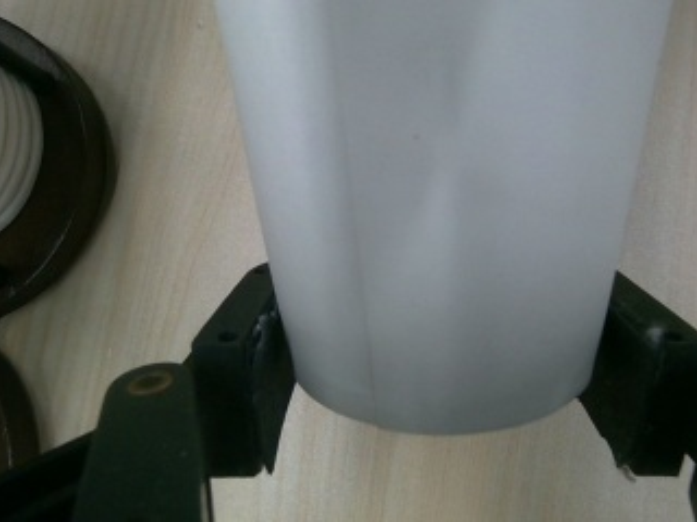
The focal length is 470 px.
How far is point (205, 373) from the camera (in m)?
0.07
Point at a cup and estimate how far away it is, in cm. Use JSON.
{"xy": [434, 218], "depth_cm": 5.5}
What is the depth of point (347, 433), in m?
0.15
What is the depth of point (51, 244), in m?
0.15
